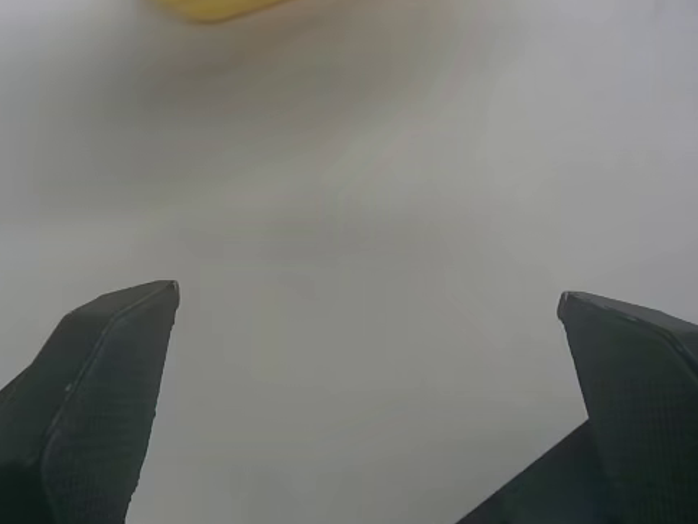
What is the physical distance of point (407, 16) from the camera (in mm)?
219

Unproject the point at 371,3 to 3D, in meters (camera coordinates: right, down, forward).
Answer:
(0.008, -0.100, 0.222)

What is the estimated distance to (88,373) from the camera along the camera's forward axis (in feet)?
0.21

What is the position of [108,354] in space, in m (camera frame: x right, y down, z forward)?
(-0.030, 0.012, 0.069)

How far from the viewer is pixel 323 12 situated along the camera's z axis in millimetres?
223

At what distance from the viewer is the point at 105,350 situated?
68 millimetres

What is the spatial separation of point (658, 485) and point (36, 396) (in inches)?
3.02

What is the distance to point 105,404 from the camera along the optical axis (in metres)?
0.07

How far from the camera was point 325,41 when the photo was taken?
22.1cm

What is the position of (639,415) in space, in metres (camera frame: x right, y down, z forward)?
(0.039, 0.021, 0.079)

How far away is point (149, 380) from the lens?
8.3 centimetres

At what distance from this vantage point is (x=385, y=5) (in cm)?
22.1

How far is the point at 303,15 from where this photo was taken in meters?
0.22
